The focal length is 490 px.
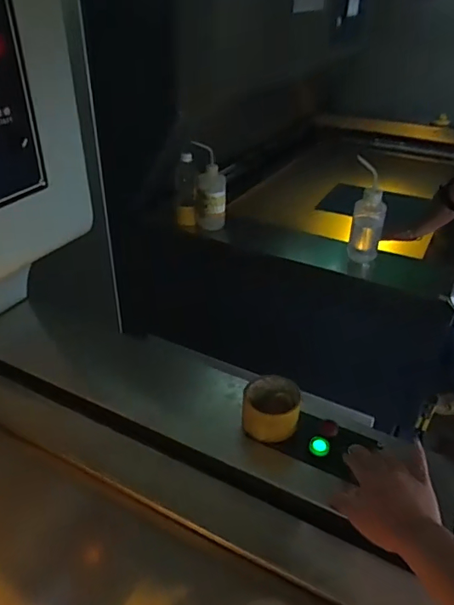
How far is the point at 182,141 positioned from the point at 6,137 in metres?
0.636

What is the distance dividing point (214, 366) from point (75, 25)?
0.902 m

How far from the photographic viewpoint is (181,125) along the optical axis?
1179 mm

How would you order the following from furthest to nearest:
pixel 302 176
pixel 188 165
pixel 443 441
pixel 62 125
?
1. pixel 302 176
2. pixel 443 441
3. pixel 188 165
4. pixel 62 125

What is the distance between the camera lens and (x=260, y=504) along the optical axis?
634 mm

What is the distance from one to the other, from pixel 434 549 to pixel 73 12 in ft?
3.889

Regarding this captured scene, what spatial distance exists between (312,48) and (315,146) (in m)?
0.356

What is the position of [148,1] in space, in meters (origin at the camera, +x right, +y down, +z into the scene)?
(-0.172, -0.660, 1.064)

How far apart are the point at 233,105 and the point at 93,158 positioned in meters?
0.839

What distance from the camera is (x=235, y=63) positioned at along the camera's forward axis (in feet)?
6.012

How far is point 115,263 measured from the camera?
1.434m

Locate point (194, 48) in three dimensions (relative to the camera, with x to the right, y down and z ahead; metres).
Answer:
(-0.124, -0.960, 1.838)

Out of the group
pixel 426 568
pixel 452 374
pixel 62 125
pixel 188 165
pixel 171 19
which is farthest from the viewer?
pixel 452 374

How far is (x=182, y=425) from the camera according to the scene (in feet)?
4.484

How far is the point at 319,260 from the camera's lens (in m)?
1.460

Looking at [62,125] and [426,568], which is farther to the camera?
[62,125]

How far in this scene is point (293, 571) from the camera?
59.1 centimetres

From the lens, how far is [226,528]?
0.639 metres

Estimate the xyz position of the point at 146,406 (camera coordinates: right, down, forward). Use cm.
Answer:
(-22.5, 29.2, 136.2)

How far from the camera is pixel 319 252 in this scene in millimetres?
1457

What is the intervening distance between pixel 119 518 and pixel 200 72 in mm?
1669

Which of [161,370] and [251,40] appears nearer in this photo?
[161,370]

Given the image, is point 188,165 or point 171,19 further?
point 188,165
